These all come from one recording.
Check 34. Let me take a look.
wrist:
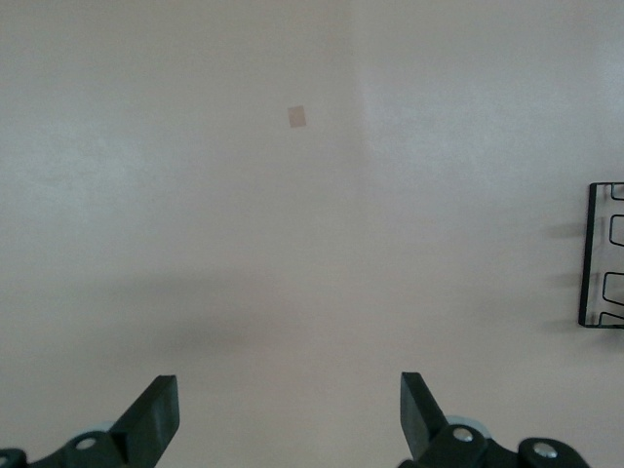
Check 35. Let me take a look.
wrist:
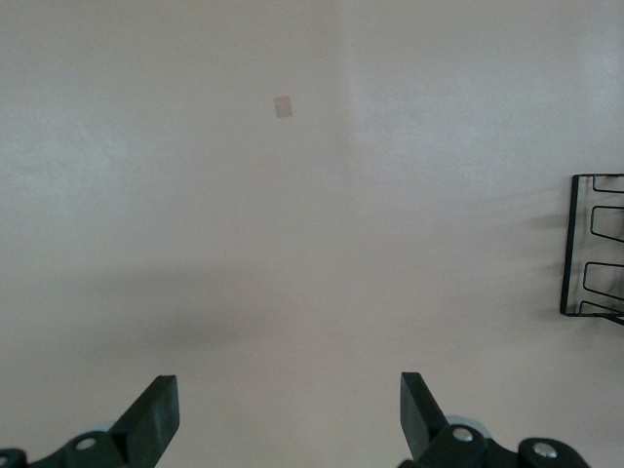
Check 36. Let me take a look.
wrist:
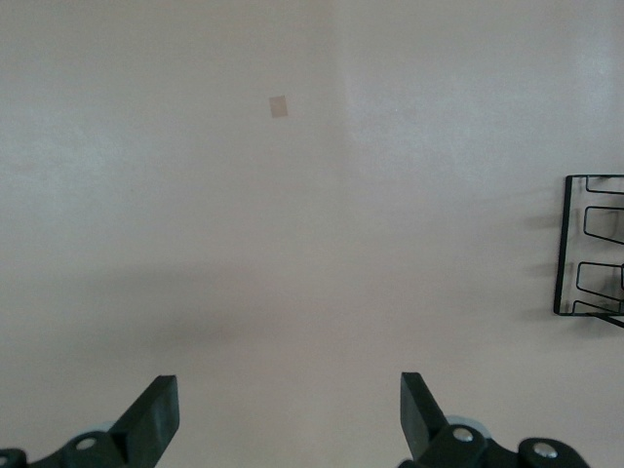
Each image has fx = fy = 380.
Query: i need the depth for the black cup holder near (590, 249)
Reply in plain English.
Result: 0.602m, roughly.
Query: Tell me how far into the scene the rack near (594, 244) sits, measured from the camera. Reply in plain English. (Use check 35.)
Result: Maybe 0.595m.
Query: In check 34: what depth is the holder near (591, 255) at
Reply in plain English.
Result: Around 0.582m.
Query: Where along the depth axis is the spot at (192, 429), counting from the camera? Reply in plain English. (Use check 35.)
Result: Depth: 0.617m.
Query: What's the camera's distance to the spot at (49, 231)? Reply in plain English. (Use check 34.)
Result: Approximately 0.580m.
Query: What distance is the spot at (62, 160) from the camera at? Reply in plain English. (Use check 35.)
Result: It's about 0.559m away.
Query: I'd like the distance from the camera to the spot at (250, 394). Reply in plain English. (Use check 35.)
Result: That's 0.612m.
